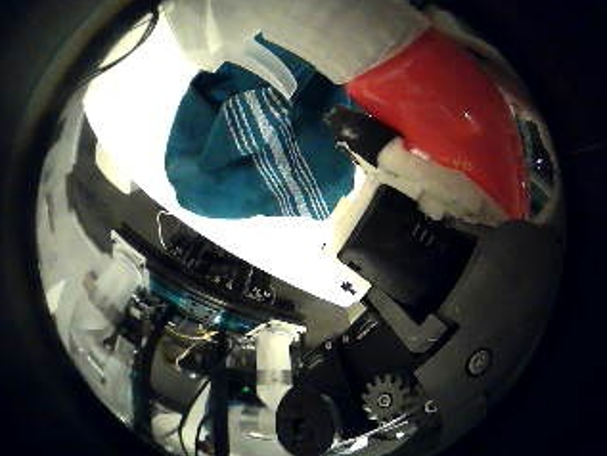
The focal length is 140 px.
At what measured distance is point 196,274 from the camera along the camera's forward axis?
0.305 m

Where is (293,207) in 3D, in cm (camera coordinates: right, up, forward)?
(-1.4, 3.0, 22.2)

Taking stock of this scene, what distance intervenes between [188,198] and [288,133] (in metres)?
0.199

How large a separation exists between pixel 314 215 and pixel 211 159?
0.157m

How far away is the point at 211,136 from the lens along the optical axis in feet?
0.394

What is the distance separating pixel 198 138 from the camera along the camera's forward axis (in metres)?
0.138

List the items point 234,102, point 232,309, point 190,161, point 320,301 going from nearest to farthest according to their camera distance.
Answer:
point 234,102
point 190,161
point 232,309
point 320,301

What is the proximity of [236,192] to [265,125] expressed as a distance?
125 mm

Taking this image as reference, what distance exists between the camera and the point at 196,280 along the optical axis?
11.56 inches

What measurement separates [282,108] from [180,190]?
0.679 ft

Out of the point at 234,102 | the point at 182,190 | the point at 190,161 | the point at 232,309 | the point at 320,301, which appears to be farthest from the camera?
the point at 320,301

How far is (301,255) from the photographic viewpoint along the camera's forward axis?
32.2 centimetres

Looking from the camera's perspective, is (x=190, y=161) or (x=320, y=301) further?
(x=320, y=301)

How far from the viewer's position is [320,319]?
175.8cm

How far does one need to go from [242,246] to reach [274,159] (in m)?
0.197

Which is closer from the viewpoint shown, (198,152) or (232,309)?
(198,152)

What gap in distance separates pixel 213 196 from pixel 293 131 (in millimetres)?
162

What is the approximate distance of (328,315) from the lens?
173.3 centimetres

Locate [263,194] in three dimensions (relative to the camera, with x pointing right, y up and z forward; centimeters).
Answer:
(-6.1, 5.1, 21.6)

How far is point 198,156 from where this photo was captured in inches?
5.40

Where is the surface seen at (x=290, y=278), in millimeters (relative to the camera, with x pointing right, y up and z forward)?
(-33, -127, 357)

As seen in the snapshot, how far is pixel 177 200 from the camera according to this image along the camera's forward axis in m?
0.220

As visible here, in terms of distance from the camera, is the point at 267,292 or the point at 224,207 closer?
the point at 224,207
